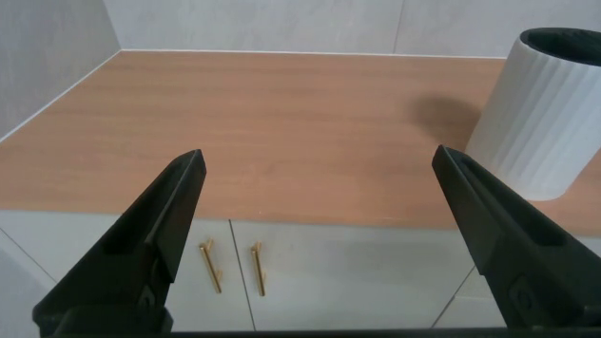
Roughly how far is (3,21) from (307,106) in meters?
0.60

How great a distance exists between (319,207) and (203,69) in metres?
0.55

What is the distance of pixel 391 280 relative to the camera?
584mm

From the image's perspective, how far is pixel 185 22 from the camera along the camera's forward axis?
0.86 m

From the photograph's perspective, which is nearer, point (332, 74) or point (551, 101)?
point (551, 101)

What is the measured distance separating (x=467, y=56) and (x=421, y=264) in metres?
0.67

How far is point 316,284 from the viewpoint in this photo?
0.61 metres

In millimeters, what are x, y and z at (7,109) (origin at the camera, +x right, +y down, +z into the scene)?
(-565, -115, 587)

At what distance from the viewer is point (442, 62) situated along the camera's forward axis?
87.6 centimetres

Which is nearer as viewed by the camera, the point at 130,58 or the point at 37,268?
the point at 37,268

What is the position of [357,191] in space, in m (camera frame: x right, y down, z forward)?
(0.089, 0.035, 0.483)

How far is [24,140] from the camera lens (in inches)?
22.56

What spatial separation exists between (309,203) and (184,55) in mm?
661

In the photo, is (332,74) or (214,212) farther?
(332,74)

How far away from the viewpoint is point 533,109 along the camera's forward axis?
0.40 metres

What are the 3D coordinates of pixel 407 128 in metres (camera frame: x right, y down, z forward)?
(0.213, -0.080, 0.615)

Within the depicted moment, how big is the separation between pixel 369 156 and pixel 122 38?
2.665 ft

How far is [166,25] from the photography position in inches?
34.07

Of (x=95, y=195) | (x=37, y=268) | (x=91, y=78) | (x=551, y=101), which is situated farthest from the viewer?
(x=91, y=78)

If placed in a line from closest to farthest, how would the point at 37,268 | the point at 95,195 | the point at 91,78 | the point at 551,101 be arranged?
the point at 551,101, the point at 95,195, the point at 37,268, the point at 91,78

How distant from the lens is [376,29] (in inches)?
33.75

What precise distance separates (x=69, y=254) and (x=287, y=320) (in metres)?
0.50

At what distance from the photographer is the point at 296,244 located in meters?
0.50
